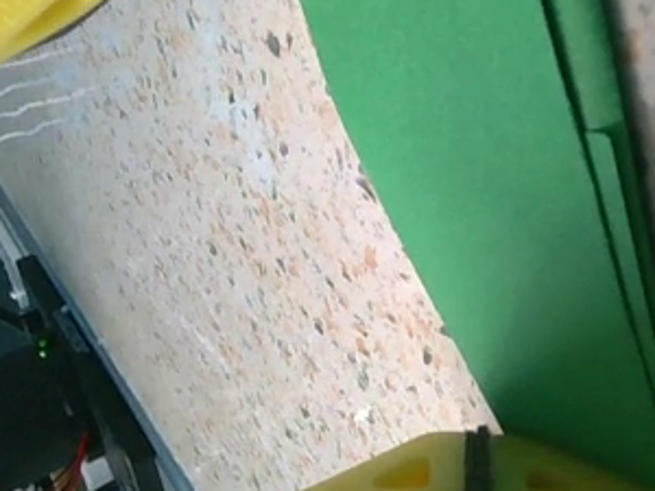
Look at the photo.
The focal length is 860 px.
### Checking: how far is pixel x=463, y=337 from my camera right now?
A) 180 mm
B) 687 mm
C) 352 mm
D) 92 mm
D

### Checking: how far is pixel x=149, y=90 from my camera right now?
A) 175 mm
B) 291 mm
A

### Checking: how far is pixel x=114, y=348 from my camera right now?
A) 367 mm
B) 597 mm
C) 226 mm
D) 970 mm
A

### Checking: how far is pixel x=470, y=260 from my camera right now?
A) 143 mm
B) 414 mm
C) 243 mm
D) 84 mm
D

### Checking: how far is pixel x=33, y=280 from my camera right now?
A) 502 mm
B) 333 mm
A

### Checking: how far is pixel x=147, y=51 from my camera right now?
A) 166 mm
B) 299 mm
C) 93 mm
A

